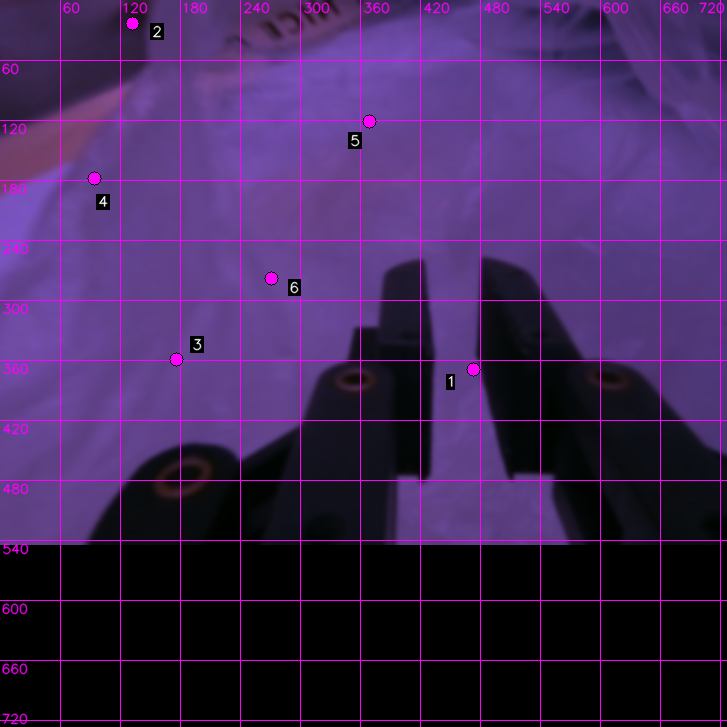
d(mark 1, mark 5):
20 centimetres
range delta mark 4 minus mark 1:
9 centimetres
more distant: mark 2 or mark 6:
Mark 2
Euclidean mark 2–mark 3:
181 centimetres
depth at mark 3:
26 centimetres
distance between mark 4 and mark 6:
15 centimetres
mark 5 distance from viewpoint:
36 centimetres
